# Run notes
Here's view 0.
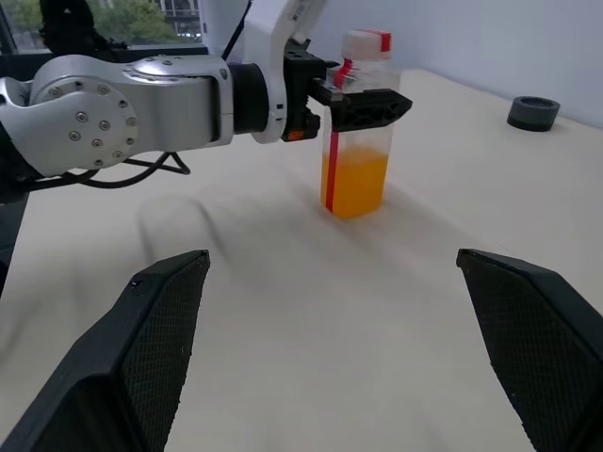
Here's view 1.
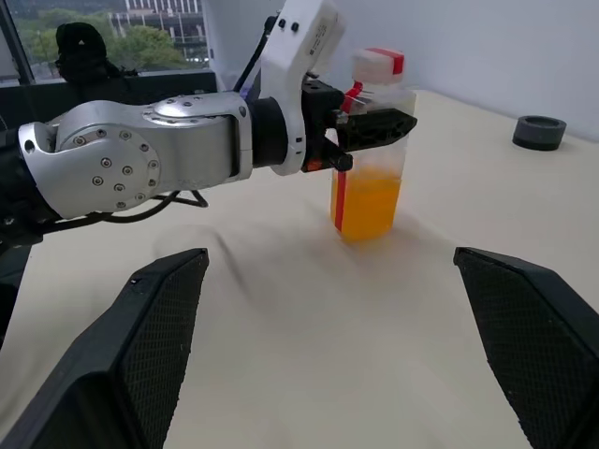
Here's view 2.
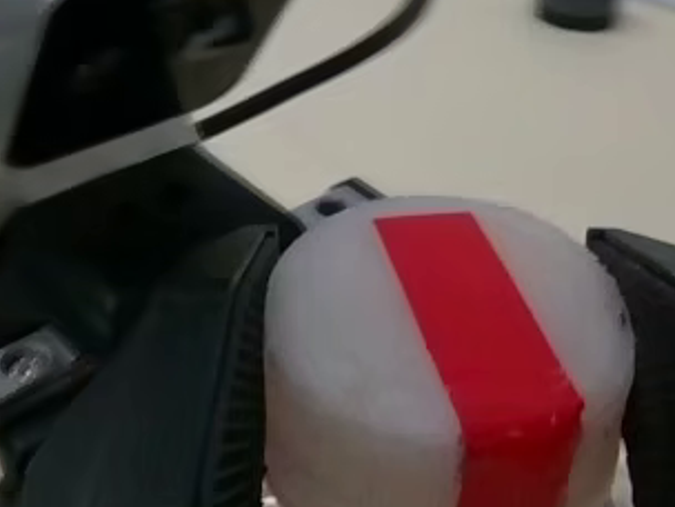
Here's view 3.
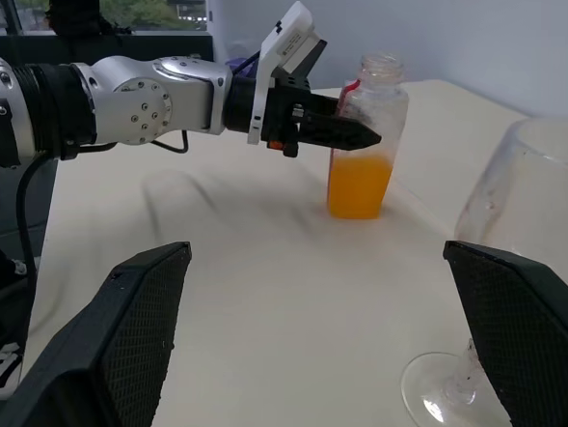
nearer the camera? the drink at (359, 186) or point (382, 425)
point (382, 425)
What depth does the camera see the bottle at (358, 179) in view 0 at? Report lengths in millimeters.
about 332 millimeters
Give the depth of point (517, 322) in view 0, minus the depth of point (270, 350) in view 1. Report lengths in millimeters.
-181 millimeters
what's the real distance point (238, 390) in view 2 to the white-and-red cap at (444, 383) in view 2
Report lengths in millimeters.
about 18 millimeters
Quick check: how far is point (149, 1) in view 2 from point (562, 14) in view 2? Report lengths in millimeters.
about 543 millimeters
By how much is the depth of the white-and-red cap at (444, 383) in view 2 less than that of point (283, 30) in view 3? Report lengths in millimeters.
199 millimeters
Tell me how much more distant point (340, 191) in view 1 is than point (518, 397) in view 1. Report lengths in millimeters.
about 249 millimeters
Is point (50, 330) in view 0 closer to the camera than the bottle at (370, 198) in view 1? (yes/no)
yes
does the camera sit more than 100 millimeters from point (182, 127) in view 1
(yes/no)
yes
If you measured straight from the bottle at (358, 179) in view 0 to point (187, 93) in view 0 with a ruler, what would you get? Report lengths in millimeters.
about 164 millimeters
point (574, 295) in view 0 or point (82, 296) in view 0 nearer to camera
point (574, 295) in view 0
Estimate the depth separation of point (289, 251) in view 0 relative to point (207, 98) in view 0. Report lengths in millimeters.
about 79 millimeters
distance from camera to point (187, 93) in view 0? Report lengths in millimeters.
about 233 millimeters
